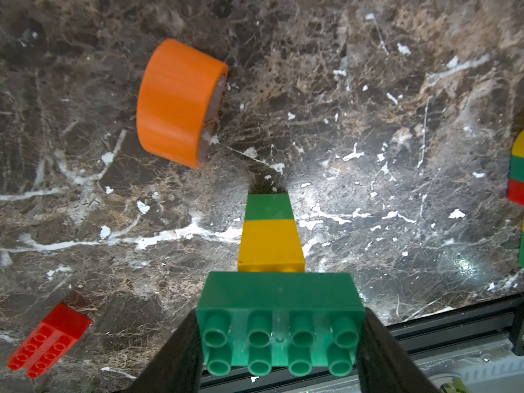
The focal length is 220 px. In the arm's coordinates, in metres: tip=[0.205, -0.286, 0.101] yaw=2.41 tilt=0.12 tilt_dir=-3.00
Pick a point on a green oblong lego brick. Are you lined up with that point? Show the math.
Green oblong lego brick: at (281, 306)
Spot straight below the gripper: (277, 321)
Offset right in the picture ~ 0.001 m
Offset up in the picture ~ 0.018 m
Picture right, in the arm's axes = (cos(yaw), sin(yaw)) = (cos(2.41), sin(2.41)) = (-0.744, 0.668)
Picture up, in the arm's axes = (-sin(yaw), cos(yaw)) = (-0.668, -0.744)
Move = offset right * picture right + offset up * picture up = 0.001 * (-0.744, 0.668) + 0.018 * (-0.668, -0.744) = (-0.013, -0.013) m
New position = tip + move = (0.205, -0.286) + (-0.013, -0.013) = (0.192, -0.299) m
Distance to move = sqrt((-0.013)**2 + (-0.013)**2) = 0.018 m
Lined up (within 0.02 m)? 0.018 < 0.02, so yes
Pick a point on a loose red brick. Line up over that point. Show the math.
Loose red brick: at (49, 340)
Spot straight below the gripper: (277, 321)
Offset right in the picture ~ -0.191 m
Offset up in the picture ~ -0.095 m
Picture right, in the arm's axes = (cos(yaw), sin(yaw)) = (cos(2.41), sin(2.41)) = (-0.744, 0.668)
Picture up, in the arm's axes = (-sin(yaw), cos(yaw)) = (-0.668, -0.744)
Move = offset right * picture right + offset up * picture up = -0.191 * (-0.744, 0.668) + (-0.095) * (-0.668, -0.744) = (0.206, -0.057) m
New position = tip + move = (0.205, -0.286) + (0.206, -0.057) = (0.411, -0.343) m
Distance to move = sqrt(0.206**2 + (-0.057)**2) = 0.214 m
Already lined up (within 0.02 m)? 0.214 >= 0.02, so no
